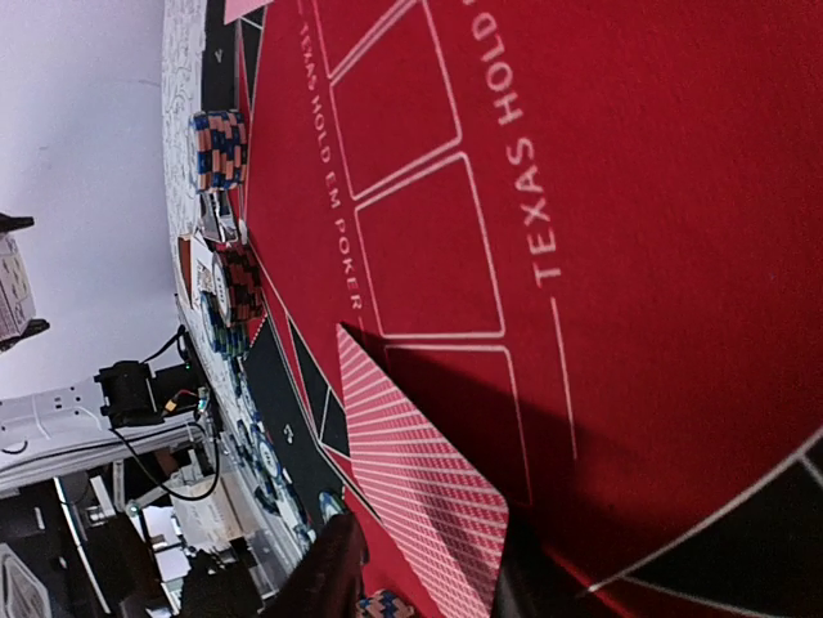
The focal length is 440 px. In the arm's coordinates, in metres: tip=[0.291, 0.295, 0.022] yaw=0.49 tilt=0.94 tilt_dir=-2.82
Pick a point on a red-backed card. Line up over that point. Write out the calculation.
Red-backed card: pixel (418, 497)
Spot straight below the gripper: (440, 519)
Offset right in the image ≈ -0.011 m
Offset up in the image ≈ -0.001 m
Image right, in the arm's axes = (cos(yaw), sin(yaw)) = (cos(0.49), sin(0.49)) = (0.882, 0.471)
Image up, in the arm's axes = (-sin(yaw), cos(yaw)) = (-0.471, 0.882)
Move = offset right · image right + offset up · image up = -0.011 · (0.882, 0.471) + (-0.001) · (-0.471, 0.882) = (-0.009, -0.006) m
New position = tip + move = (0.291, 0.295) + (-0.009, -0.006) = (0.282, 0.289) m
Length of the move = √((-0.009)² + (-0.006)²) = 0.011 m
Lined up before the move (within 0.02 m)? 0.011 < 0.02, so yes
